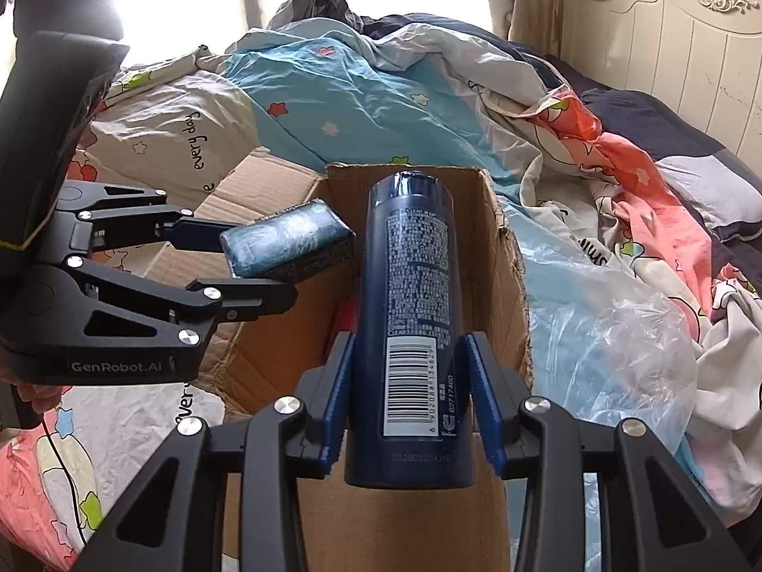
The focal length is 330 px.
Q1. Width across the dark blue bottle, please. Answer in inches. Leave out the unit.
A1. 1.4

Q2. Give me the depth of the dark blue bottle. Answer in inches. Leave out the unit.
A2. 4.4

